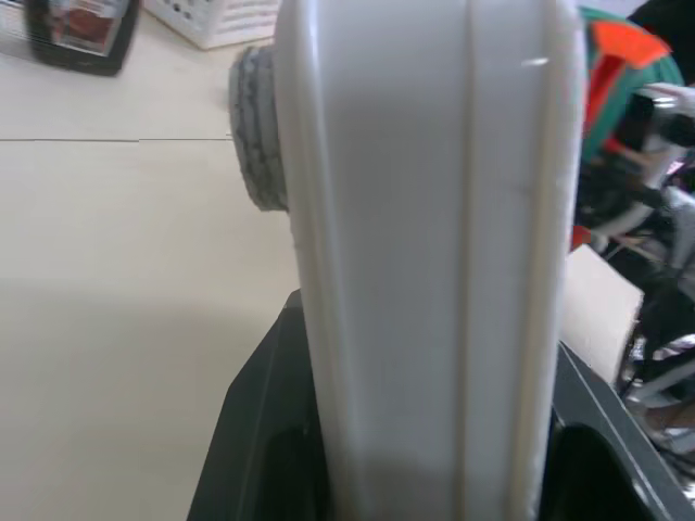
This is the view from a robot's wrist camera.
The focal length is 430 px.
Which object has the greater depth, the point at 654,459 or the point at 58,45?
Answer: The more distant is the point at 58,45.
